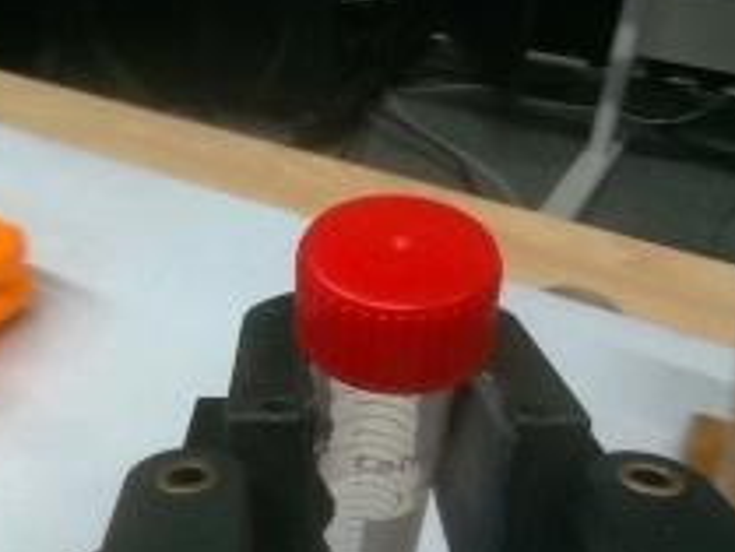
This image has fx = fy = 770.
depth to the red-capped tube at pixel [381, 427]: 0.08m.
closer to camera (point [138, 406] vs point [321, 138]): Point [138, 406].
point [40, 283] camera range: 0.38m.
